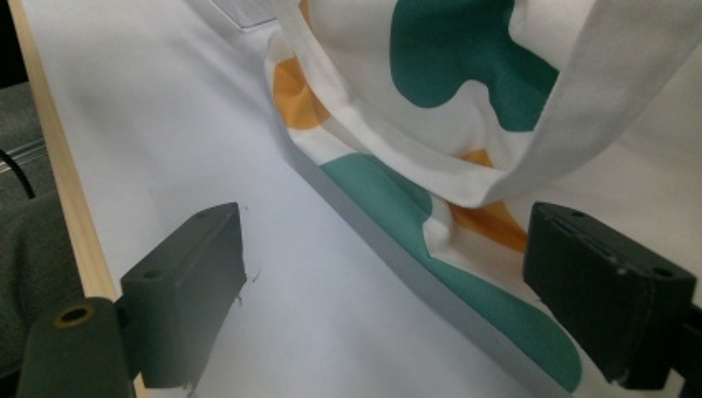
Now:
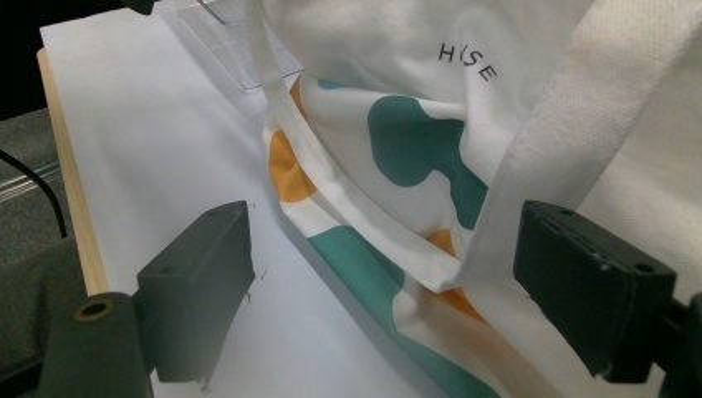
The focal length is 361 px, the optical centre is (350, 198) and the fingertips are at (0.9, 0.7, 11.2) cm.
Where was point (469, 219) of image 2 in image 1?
[521, 122]
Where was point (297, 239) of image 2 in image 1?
[307, 168]
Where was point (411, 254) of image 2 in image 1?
[441, 175]
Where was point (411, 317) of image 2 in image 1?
[444, 243]
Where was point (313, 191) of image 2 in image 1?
[325, 118]
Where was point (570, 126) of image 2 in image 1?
out of view
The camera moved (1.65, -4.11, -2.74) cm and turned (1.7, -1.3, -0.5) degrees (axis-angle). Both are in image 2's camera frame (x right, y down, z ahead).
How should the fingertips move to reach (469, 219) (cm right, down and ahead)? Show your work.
In image 1: (521, 122)
Lens distortion: small
With the camera's turn undone = (521, 122) rotated by (-1.7, 1.3, 0.5) degrees = (531, 134)
Disparity in y = 134 − 219 = -85 px
Pixels from centre = 134 − 198 = -64 px
Depth = (focal length × move down − pixels from centre × move ahead) ÷ disparity = (361 × (-4.11) − (-64) × (-2.74)) ÷ (-85) = (-1483.71 − 175.36) ÷ (-85) = -1659.07 ÷ (-85) = 19.5 cm
Right of the camera = (x − centre x) × depth ÷ focal length = (469 − 350) × 19.5 ÷ 361 = 6.4 cm
Down from the camera = (y − centre y) × depth ÷ focal length = (219 − 198) × 19.5 ÷ 361 = 1.1 cm
Offset = (right, down, depth) − fingertips = (6.4, 1.1, 19.5) − (0.9, 0.7, 11.2) = (5.5, 0.4, 8.3) cm
Between the fingers? no
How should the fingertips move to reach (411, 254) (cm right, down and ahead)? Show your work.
In image 1: (441, 175)
Lens distortion: small
With the camera's turn undone = (441, 175) rotated by (-1.7, 1.3, 0.5) degrees = (450, 186)
Disparity in y = 186 − 254 = -68 px
Pixels from centre = 186 − 198 = -12 px
Depth = (focal length × move down − pixels from centre × move ahead) ÷ disparity = (361 × (-4.11) − (-12) × (-2.74)) ÷ (-68) = (-1483.71 − 32.88) ÷ (-68) = -1516.59 ÷ (-68) = 22.3 cm
Right of the camera = (x − centre x) × depth ÷ focal length = (411 − 350) × 22.3 ÷ 361 = 3.8 cm
Down from the camera = (y − centre y) × depth ÷ focal length = (254 − 198) × 22.3 ÷ 361 = 3.5 cm
Offset = (right, down, depth) − fingertips = (3.8, 3.5, 22.3) − (0.9, 0.7, 11.2) = (2.9, 2.8, 11.1) cm
Between the fingers? no
